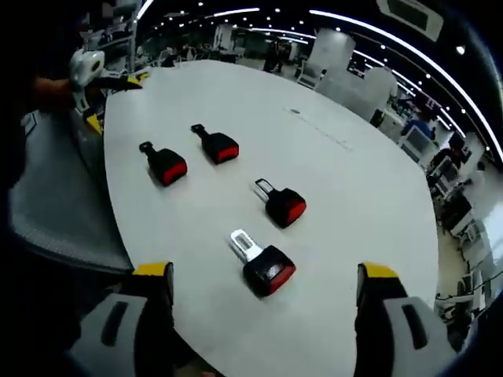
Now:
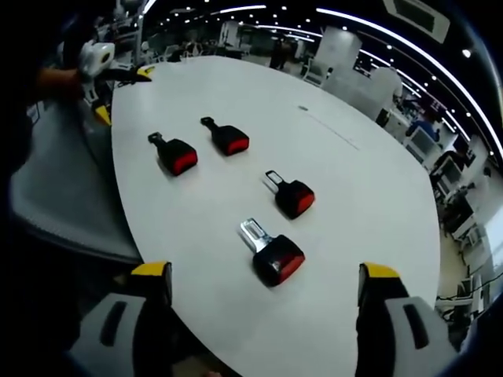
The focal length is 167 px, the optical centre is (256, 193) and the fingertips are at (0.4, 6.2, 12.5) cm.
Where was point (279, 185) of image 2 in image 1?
[269, 194]
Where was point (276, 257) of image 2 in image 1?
[267, 267]
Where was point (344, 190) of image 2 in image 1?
[336, 195]
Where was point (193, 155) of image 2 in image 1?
[183, 165]
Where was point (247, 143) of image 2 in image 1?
[236, 151]
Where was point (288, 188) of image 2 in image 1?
[279, 196]
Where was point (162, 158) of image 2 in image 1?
[152, 168]
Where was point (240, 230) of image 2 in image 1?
[230, 240]
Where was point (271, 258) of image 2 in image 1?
[261, 268]
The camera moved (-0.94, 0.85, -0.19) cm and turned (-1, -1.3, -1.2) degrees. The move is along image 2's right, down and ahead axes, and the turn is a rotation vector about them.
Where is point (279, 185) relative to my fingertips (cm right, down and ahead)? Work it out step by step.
Same point in image 1: (269, 194)
Lens distortion: small
Corrected for the turn = (269, 194) rotated by (1, 1.3, 1.2) degrees = (273, 191)
Shift in x = 273 − 279 = -6 px, too small to triangulate
Depth by eye ≈ 25.7 cm
Right of the camera = (x − centre x) × depth / focal length = (279 − 256) × 25.7 / 167 = 3.5 cm
Down from the camera = (y − centre y) × depth / focal length = (185 − 193) × 25.7 / 167 = -1.2 cm
Offset = (right, down, depth) − fingertips = (3.5, -1.2, 25.7) − (0.4, 6.2, 12.5) = (3.1, -7.4, 13.2) cm
If I closed now, would that point be between the fingertips? no
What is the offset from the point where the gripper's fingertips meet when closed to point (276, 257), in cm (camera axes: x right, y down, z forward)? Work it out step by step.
Same point in image 1: (267, 267)
Lens distortion: small
Corrected for the turn = (267, 267) rotated by (1, 1.3, 1.2) degrees = (269, 264)
Shift in x = 269 − 276 = -7 px, too small to triangulate
Depth by eye ≈ 17.4 cm
Right of the camera ≈ 2.2 cm
Down from the camera ≈ 7.1 cm
Offset = (right, down, depth) − fingertips = (2.2, 7.1, 17.4) − (0.4, 6.2, 12.5) = (1.8, 0.9, 4.9) cm
If I closed now, would that point be between the fingertips? no
